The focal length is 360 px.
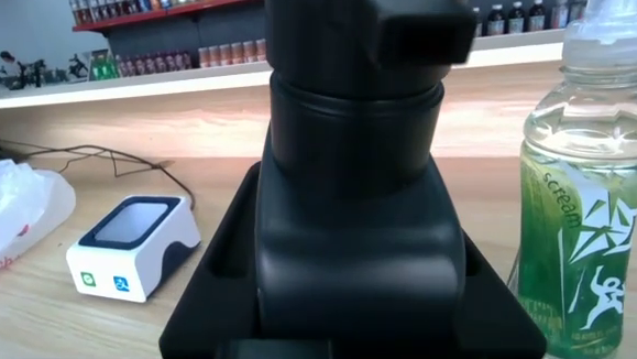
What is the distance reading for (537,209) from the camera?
0.227m

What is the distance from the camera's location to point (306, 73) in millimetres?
63

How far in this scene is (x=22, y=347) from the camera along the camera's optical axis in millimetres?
345

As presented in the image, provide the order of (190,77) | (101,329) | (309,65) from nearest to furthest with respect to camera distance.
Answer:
(309,65) < (101,329) < (190,77)

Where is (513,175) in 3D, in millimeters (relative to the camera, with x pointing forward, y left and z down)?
(509, -266, -5)

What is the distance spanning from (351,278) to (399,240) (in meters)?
0.011

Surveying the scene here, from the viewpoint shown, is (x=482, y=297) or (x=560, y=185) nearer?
(x=482, y=297)

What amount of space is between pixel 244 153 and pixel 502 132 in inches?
17.65

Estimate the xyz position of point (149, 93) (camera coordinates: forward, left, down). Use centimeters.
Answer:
(61.1, 28.7, -14.7)

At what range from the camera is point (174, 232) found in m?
0.407

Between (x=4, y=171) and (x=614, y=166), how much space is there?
2.549ft

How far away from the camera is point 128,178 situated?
706 millimetres

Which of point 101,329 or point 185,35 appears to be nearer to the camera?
point 101,329

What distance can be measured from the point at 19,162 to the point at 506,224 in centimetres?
110.6

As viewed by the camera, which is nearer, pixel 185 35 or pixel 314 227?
pixel 314 227

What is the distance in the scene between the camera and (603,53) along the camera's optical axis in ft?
0.620

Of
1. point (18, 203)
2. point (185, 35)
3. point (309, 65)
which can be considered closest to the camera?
point (309, 65)

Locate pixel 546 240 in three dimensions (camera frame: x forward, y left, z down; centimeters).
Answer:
(22.8, -13.9, 3.7)

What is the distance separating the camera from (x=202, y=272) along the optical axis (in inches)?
3.12

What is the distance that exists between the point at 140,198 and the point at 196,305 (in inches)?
16.63

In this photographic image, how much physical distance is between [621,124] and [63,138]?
1.026 m

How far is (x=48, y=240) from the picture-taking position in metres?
0.523

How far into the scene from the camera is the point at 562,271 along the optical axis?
227 mm
